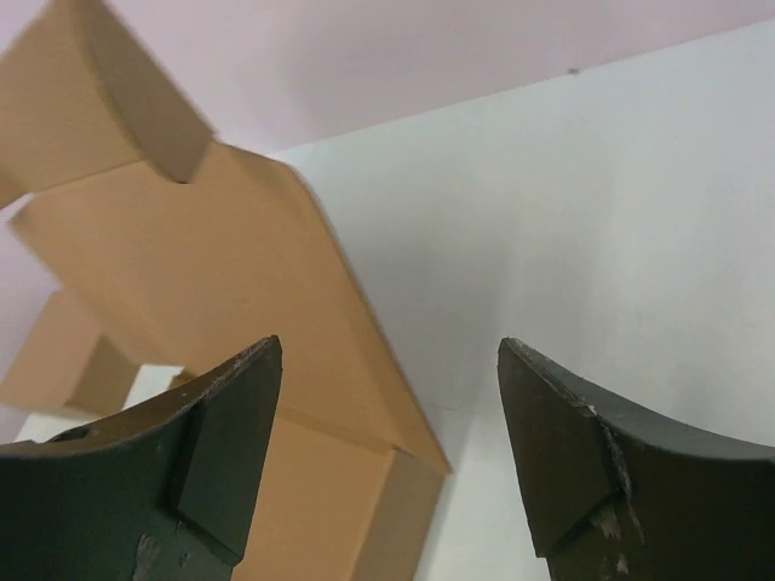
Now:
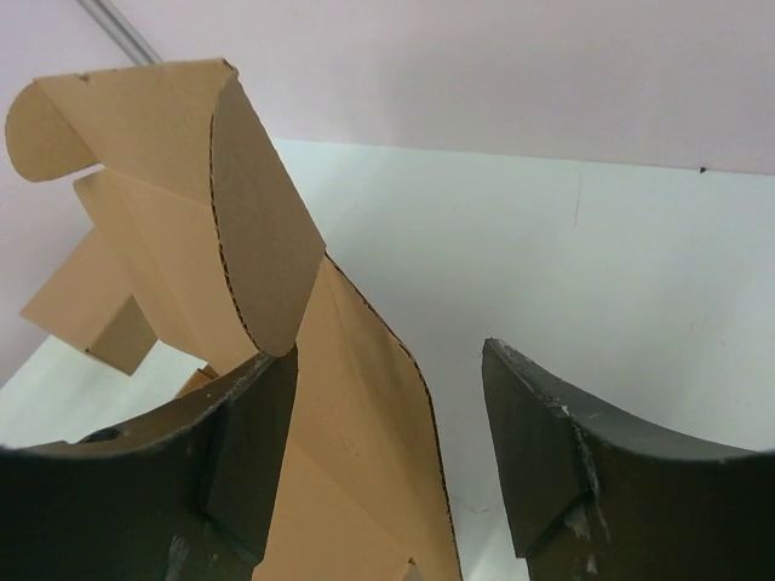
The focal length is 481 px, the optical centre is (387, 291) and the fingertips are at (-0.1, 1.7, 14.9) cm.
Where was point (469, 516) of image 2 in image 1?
[447, 415]
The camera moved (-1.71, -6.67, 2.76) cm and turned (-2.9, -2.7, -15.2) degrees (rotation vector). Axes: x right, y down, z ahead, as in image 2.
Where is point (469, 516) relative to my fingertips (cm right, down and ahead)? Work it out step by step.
Same point in image 1: (447, 415)
Lens distortion: small
With the camera's turn undone = (447, 415) rotated by (2.9, 2.7, 15.2) degrees = (438, 404)
Parallax in y = 404 − 516 = -112 px
Pixels from centre = 404 − 291 = 113 px
Depth = (focal length × move down − pixels from centre × move ahead) / parallax = (481 × (-6.67) − 113 × 2.76) / (-112) = (-3208.27 − 311.88) / (-112) = -3520.15 / (-112) = 31.4 cm
Right of the camera = (x − centre x) × depth / focal length = (469 − 387) × 31.4 / 481 = 5.4 cm
Down from the camera = (y − centre y) × depth / focal length = (516 − 291) × 31.4 / 481 = 14.7 cm
Offset = (right, down, depth) − fingertips = (5.4, 14.7, 31.4) − (-0.1, 1.7, 14.9) = (5.5, 13.0, 16.5) cm
Between the fingers? no
